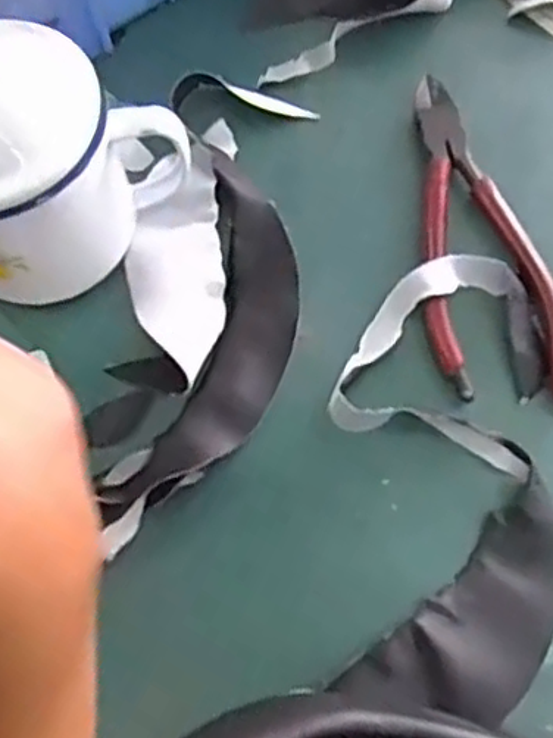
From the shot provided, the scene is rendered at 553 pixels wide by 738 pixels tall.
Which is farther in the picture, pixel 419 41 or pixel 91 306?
pixel 419 41

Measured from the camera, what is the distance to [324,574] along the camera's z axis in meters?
0.330

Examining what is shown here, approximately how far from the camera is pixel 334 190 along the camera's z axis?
15.09 inches

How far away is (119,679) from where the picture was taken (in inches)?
12.41

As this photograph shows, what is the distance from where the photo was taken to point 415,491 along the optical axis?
33.5 cm

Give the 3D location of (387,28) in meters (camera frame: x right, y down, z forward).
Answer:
(0.055, -0.168, 0.419)

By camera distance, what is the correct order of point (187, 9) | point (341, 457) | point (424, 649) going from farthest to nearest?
point (187, 9) > point (341, 457) > point (424, 649)

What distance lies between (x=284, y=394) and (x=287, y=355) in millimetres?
17

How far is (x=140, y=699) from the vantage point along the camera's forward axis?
1.032ft

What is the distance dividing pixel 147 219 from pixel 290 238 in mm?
63

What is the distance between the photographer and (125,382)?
357 mm

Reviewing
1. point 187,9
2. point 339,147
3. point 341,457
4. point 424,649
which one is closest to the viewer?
point 424,649

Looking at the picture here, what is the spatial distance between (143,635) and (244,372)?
0.103 m

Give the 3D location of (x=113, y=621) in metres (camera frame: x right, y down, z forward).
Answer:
(-0.057, 0.088, 0.321)

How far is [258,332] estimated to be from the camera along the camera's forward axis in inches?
14.10

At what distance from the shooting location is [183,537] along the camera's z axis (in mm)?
332

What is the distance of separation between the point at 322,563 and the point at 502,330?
4.53 inches

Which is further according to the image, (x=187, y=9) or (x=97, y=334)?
(x=187, y=9)

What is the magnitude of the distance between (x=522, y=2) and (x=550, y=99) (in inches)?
2.33

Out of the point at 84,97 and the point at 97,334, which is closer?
the point at 84,97

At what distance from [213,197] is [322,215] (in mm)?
49

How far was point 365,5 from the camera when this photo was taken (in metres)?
0.434

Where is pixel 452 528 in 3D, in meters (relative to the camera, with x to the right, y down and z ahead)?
(0.064, 0.058, 0.331)
